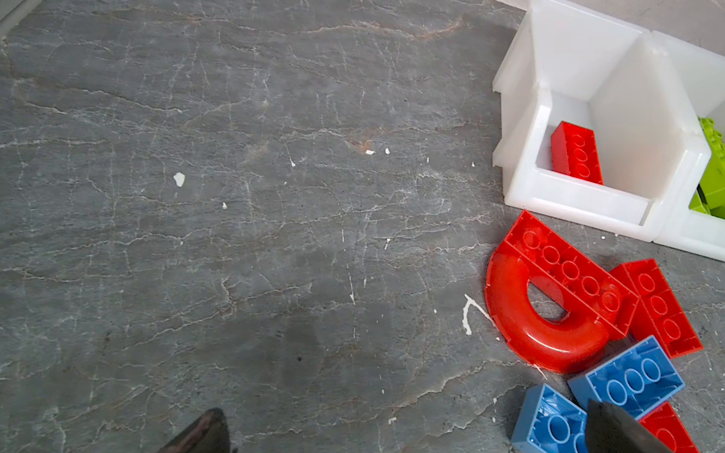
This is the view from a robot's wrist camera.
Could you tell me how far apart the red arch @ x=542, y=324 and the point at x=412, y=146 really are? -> 6.3 inches
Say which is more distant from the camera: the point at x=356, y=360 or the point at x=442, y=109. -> the point at x=442, y=109
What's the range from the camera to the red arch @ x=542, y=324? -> 8.8 inches
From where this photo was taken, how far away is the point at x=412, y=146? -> 11.8 inches
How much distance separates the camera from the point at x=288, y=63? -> 12.8 inches
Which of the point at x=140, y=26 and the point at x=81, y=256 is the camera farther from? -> the point at x=140, y=26
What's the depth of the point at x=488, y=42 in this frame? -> 15.2 inches
